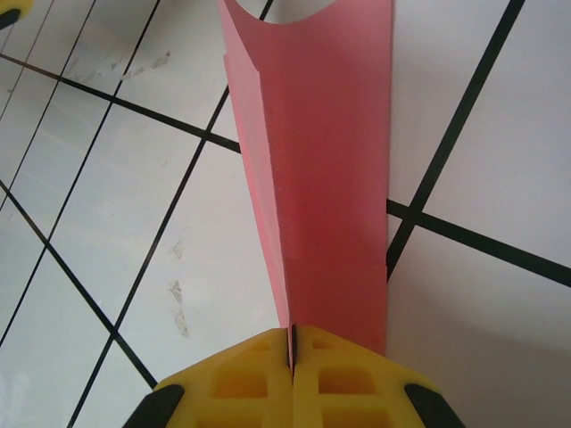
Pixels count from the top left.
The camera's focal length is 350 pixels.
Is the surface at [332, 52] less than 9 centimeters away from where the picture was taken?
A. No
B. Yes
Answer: A
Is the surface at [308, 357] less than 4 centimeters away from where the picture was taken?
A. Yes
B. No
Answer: B
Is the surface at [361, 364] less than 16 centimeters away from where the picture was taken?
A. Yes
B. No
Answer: A
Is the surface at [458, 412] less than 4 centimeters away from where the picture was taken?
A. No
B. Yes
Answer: A
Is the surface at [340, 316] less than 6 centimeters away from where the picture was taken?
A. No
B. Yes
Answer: A
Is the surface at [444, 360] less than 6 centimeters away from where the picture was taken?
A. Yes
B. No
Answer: B
